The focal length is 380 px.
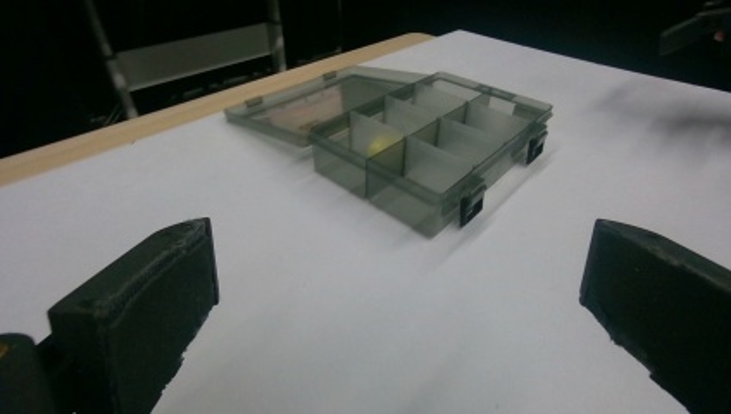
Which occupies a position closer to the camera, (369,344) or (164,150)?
(369,344)

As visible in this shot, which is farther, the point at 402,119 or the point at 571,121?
the point at 571,121

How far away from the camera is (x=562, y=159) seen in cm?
36.5

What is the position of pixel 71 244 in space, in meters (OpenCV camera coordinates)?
(-0.210, 0.026, 0.264)

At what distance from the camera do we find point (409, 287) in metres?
0.244

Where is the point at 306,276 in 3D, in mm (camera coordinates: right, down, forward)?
(-39, 46, 248)

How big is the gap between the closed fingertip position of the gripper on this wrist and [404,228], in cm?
17.2

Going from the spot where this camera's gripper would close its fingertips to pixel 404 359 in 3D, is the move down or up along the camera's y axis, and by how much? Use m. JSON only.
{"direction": "down", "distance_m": 0.077}

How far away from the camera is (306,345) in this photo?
21.1 cm

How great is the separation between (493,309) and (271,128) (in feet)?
0.848

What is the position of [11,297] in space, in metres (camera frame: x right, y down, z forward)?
(-0.219, 0.056, 0.230)

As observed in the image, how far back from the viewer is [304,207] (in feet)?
0.982

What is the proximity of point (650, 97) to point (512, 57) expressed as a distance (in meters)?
0.196

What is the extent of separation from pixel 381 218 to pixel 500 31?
2.309ft

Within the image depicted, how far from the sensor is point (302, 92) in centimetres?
45.5

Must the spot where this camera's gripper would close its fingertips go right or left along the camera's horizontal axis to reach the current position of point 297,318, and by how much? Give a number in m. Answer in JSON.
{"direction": "left", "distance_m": 0.050}

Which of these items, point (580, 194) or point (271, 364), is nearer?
point (271, 364)

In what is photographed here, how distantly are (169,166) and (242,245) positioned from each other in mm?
133

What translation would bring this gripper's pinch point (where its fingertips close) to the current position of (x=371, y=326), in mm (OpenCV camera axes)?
(-6, 63, 107)

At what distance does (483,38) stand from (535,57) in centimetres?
11.0

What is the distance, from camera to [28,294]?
0.232m

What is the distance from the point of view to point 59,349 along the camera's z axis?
0.174 ft

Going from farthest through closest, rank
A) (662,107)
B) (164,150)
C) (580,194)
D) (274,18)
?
(274,18) > (662,107) > (164,150) > (580,194)

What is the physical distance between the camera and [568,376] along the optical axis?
20.0cm

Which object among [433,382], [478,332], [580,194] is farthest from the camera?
[580,194]

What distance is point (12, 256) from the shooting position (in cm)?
25.5

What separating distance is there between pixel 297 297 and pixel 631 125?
0.424m
